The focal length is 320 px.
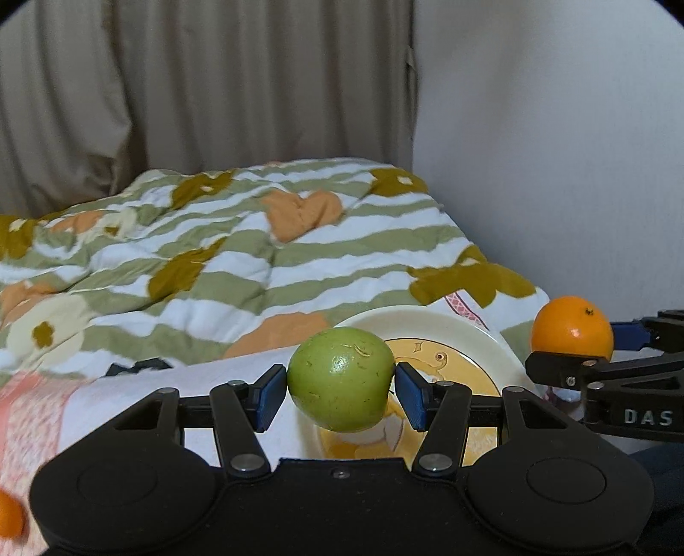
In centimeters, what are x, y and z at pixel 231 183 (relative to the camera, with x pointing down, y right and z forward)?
(-37.4, -36.0, 95.4)

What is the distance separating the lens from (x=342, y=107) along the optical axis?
45.46 inches

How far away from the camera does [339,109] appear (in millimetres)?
1153

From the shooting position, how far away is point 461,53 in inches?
28.14

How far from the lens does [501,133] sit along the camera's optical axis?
0.706m

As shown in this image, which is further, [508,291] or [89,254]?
[89,254]

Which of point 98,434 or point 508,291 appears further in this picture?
point 508,291

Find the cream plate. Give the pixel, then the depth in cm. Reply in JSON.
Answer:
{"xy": [449, 325], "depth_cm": 29.0}

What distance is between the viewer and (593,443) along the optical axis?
0.055 metres

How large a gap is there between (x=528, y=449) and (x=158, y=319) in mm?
582

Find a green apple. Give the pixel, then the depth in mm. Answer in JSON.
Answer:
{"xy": [341, 379], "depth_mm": 130}

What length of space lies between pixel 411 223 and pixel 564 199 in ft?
1.280

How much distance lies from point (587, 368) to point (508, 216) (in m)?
0.798

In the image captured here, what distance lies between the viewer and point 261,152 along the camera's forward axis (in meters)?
1.186

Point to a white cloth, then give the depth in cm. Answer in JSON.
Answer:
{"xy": [98, 410], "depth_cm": 23.3}

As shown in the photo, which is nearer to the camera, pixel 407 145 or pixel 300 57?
pixel 300 57

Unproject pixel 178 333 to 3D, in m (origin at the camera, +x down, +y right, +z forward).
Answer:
(0.058, -0.275, 0.488)

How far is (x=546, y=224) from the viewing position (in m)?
0.652

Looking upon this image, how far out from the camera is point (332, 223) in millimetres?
801

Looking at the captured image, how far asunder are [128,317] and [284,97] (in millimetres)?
969
